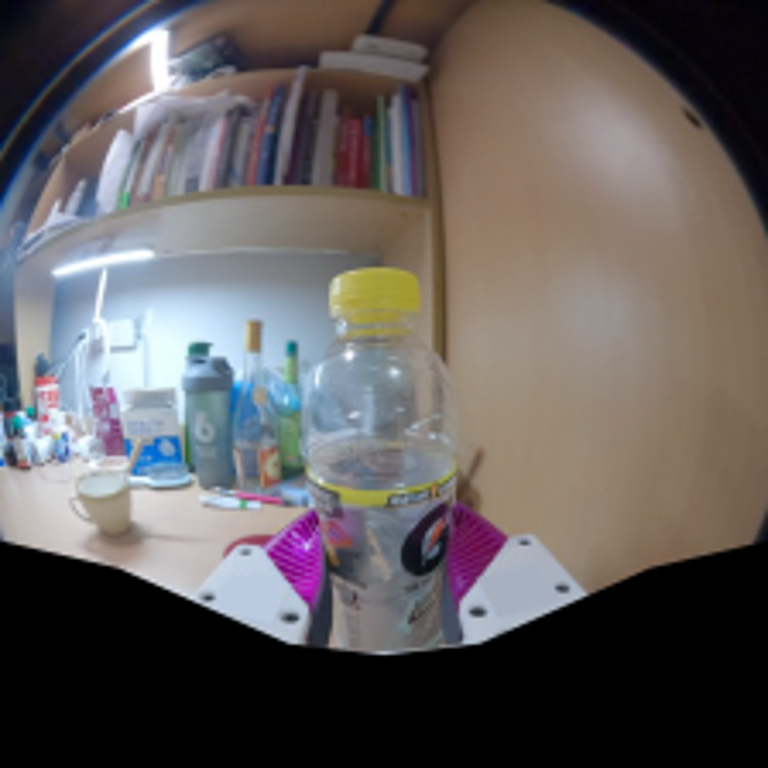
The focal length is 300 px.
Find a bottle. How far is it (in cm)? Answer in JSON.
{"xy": [378, 420], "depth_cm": 8.9}
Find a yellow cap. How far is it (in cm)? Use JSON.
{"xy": [378, 289], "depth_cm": 9.4}
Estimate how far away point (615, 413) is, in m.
0.175
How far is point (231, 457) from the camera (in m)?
0.449
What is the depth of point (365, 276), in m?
0.094
